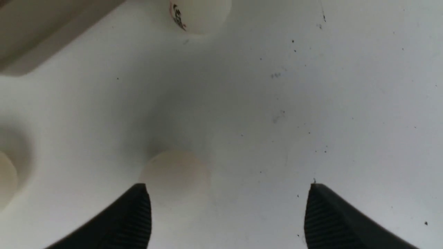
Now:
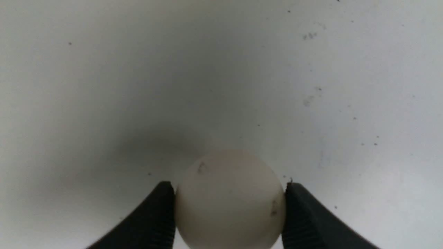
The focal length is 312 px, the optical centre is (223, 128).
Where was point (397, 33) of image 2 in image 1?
[339, 73]
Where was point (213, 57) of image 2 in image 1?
[208, 88]
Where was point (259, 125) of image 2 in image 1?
[239, 135]
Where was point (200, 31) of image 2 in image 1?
[200, 72]
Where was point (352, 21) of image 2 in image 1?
[306, 65]
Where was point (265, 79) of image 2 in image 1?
[244, 104]
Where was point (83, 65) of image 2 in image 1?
[124, 93]
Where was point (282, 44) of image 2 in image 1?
[256, 80]
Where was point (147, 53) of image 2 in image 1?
[165, 86]
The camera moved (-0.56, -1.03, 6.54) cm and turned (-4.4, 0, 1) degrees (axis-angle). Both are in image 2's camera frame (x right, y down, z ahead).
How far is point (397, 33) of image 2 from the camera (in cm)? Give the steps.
In image 1: (339, 73)
Lens distortion: small
Without the rotation = (339, 73) rotated by (4.4, 0, -1) degrees = (340, 46)
Parallax in x = 340 − 397 = -57 px
Pixels from centre = 340 − 223 = 117 px
Depth = (focal length × move right − pixels from centre × move ahead) ÷ parallax = (312 × (-0.56) − 117 × 6.54) ÷ (-57) = (-174.72 − 765.18) ÷ (-57) = -939.9 ÷ (-57) = 16.5 cm
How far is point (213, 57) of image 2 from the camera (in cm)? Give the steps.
In image 1: (208, 88)
Lens distortion: small
Without the rotation = (208, 88) rotated by (4.4, 0, -1) degrees = (207, 64)
Parallax in y = 64 − 57 = 7 px, too small to triangulate
Estimated depth ≈ 13.9 cm
